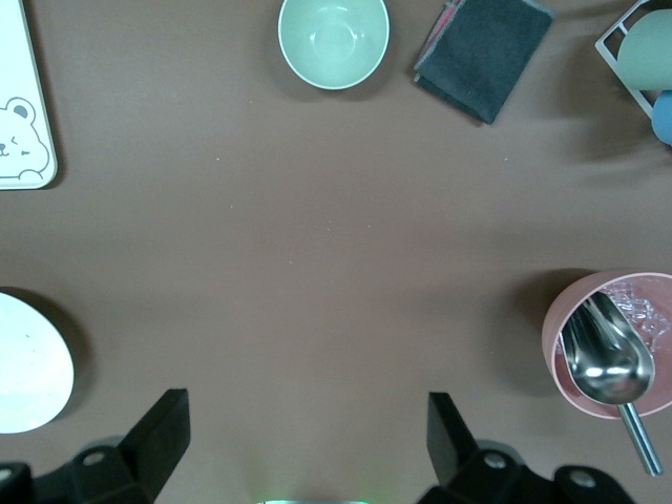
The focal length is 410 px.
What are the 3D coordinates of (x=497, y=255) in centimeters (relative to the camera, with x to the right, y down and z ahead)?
(21.3, 0.3, 54.4)

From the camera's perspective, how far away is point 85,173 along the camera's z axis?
0.518m

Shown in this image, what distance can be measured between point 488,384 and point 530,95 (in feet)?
1.315

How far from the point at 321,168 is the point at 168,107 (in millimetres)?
202

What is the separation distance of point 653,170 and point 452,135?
0.266 meters

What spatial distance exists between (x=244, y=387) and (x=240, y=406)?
3.3cm

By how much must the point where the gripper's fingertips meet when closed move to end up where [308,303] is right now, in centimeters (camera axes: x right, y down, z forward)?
(-3.1, 1.0, 39.9)

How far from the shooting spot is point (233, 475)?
25.19 inches

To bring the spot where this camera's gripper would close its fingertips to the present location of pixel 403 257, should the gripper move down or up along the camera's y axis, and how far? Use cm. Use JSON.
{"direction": "up", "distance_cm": 5.4}

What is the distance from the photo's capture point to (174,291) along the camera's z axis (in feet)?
1.834

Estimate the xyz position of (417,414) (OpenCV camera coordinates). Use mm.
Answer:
(118, 242, 609)

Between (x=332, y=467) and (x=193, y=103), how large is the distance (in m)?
0.565

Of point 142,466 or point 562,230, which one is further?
point 562,230

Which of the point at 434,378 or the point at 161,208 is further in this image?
the point at 434,378

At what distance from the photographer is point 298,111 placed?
1.633 ft

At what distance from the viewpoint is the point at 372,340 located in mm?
577

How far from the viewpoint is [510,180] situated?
0.518 meters

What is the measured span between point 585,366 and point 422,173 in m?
0.320

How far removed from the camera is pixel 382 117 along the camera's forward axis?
0.499 meters

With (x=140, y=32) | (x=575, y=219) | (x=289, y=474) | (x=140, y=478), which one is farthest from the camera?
(x=289, y=474)

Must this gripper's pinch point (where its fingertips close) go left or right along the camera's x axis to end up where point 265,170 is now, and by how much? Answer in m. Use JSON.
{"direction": "left", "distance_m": 0.082}

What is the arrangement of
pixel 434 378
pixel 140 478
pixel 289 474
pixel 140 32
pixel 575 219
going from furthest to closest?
pixel 289 474, pixel 434 378, pixel 575 219, pixel 140 32, pixel 140 478

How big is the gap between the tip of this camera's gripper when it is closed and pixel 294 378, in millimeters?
450

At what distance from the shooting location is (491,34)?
45.9 centimetres

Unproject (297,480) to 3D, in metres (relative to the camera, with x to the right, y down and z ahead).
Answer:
(-0.065, 0.361, 0.642)

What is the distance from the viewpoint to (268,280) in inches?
21.82

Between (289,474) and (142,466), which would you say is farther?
(289,474)
